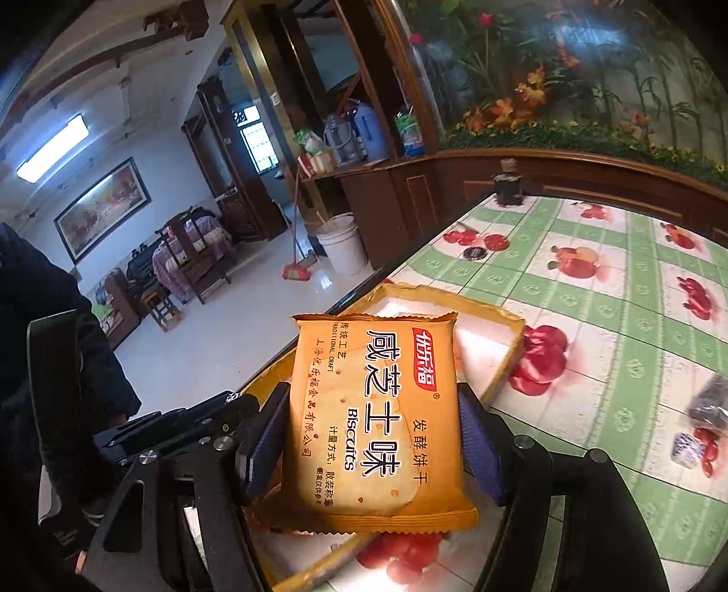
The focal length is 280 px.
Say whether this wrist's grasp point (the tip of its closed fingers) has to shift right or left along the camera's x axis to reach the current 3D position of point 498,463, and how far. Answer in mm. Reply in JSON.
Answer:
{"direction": "right", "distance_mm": 34}

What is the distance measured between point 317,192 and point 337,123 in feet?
2.09

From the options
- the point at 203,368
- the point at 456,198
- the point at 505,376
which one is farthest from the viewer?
the point at 203,368

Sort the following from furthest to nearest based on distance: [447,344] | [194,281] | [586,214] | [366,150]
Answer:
[194,281]
[366,150]
[586,214]
[447,344]

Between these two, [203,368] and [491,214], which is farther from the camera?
[203,368]

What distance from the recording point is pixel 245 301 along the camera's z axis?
2.32 meters

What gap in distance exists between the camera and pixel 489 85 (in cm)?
83.2

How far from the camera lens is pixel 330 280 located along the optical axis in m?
2.07

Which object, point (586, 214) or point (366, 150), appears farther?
point (366, 150)

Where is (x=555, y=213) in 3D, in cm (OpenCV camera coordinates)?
(34.1, -18.5, 41.3)

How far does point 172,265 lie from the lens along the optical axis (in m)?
2.39

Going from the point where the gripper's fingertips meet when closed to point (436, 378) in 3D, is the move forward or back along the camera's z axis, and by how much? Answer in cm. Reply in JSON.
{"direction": "back", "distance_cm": 2.2}

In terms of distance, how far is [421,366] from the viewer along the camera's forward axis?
109mm

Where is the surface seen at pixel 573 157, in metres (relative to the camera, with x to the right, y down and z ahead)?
(0.794, -0.613, 0.754)

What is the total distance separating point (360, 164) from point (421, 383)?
164.1 cm

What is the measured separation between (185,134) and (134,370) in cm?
380.6

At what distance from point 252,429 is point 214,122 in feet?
12.70

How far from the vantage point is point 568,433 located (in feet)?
0.54

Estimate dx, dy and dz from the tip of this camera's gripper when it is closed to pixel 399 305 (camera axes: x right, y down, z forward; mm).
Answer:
(33, -46, 212)

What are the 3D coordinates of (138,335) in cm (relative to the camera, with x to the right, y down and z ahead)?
(-314.3, 28.9, 281.8)

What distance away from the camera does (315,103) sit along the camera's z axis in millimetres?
1650

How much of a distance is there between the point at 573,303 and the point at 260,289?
2480 millimetres

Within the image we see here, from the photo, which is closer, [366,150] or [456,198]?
[456,198]

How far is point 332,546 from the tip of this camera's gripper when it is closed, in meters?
0.14

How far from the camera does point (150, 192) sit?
318.4 cm

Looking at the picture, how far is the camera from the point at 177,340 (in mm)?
2240

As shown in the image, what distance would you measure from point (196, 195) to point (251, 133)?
1.46m
